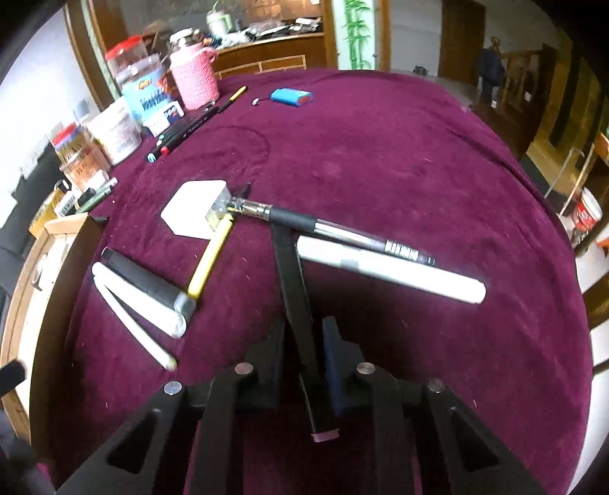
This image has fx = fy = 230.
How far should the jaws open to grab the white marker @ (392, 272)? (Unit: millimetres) ~15 millimetres
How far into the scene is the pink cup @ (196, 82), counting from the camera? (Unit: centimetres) ~31.8 centimetres
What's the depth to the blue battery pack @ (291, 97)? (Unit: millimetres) ~298 millimetres
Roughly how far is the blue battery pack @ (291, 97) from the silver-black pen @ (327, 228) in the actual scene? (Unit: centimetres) ~27.7 centimetres
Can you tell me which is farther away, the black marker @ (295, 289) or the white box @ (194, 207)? The white box
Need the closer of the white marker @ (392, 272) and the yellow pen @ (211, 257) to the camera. The white marker
